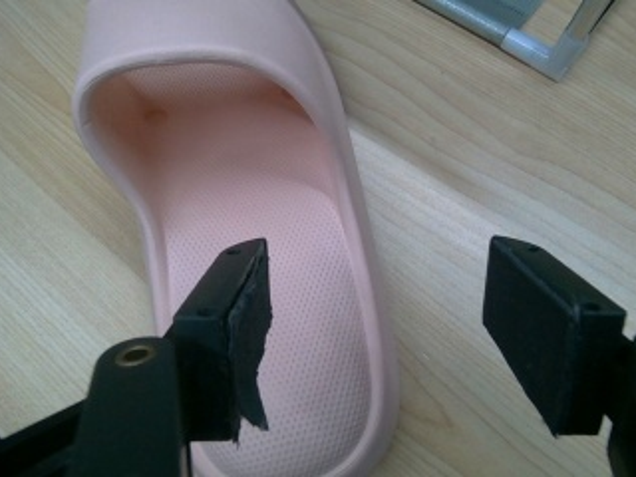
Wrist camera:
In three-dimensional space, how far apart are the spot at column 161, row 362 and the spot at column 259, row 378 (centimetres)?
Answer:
9.0 centimeters
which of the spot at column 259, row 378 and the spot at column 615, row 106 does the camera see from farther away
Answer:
the spot at column 615, row 106
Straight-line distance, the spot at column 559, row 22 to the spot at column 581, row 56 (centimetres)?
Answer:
2.4 centimeters
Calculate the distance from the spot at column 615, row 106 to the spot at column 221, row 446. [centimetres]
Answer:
23.6 centimeters
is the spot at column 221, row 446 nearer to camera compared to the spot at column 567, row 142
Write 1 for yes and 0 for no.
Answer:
1
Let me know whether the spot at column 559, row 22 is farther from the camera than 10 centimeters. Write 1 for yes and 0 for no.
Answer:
1
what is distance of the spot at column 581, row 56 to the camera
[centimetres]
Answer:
22.0 centimeters
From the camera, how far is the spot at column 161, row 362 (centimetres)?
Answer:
6.6 centimeters
